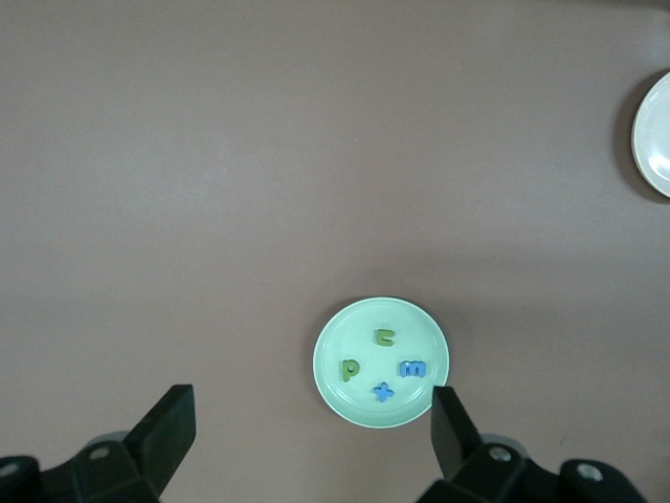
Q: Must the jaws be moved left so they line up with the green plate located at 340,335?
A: no
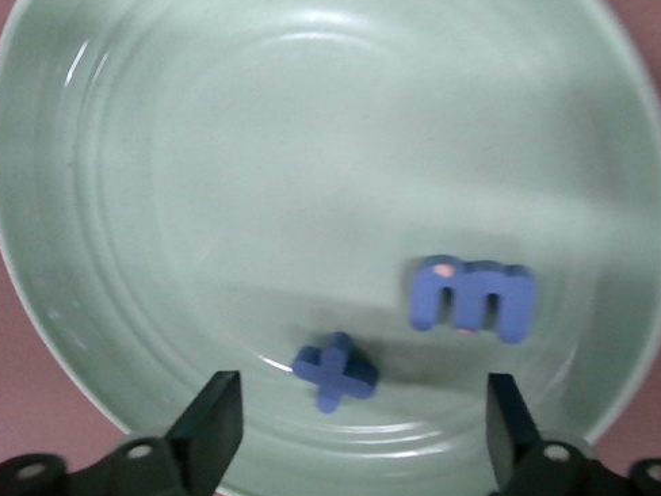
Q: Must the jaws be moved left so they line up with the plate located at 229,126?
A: yes
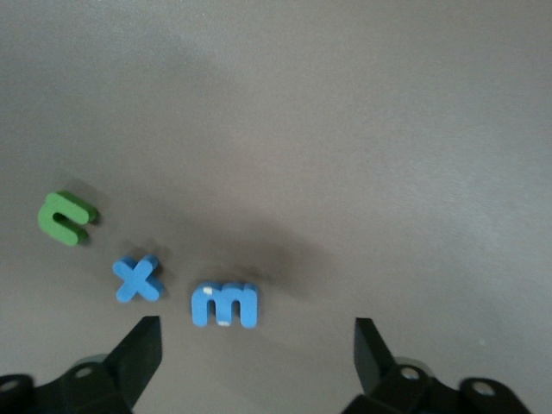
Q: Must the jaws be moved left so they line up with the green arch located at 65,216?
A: yes
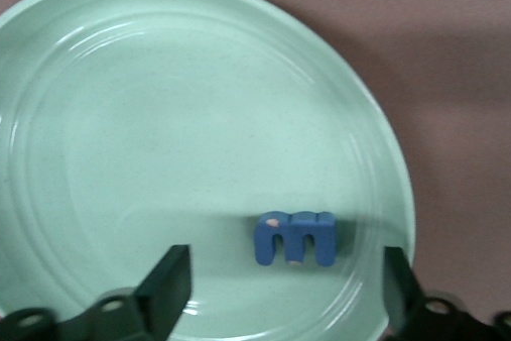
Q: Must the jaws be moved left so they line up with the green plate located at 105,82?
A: yes
